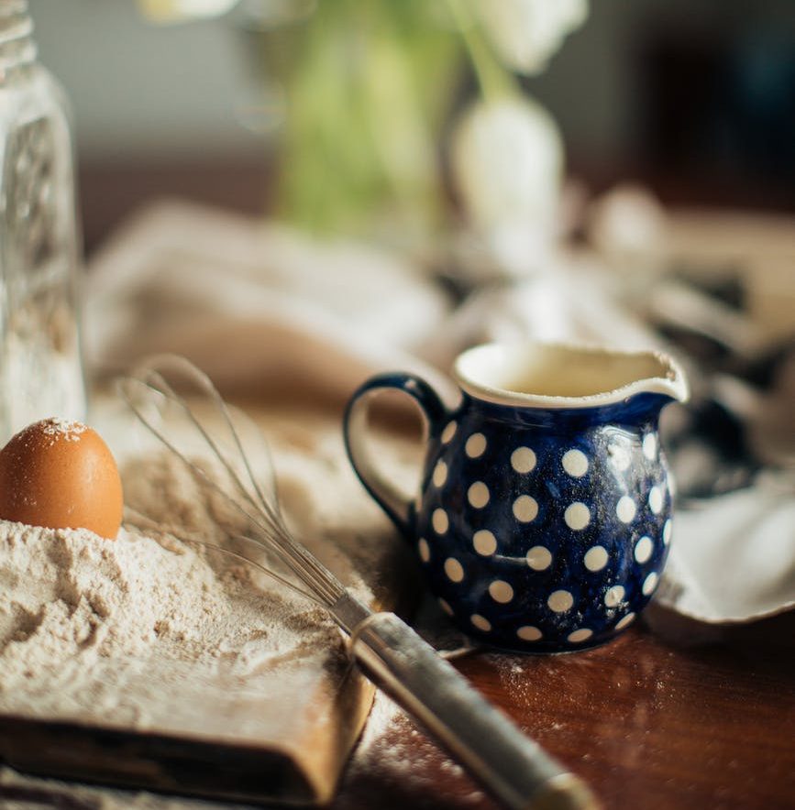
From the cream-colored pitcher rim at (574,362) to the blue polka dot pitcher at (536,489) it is 6.5 cm.
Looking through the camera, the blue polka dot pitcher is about 43.3 cm away.
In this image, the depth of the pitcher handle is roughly 48.3 cm.
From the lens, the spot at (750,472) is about 55.9 cm away.
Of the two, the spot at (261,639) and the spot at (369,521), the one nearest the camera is the spot at (261,639).
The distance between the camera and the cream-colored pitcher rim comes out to 48.3 cm.
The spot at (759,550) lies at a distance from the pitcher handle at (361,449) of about 13.7 cm.
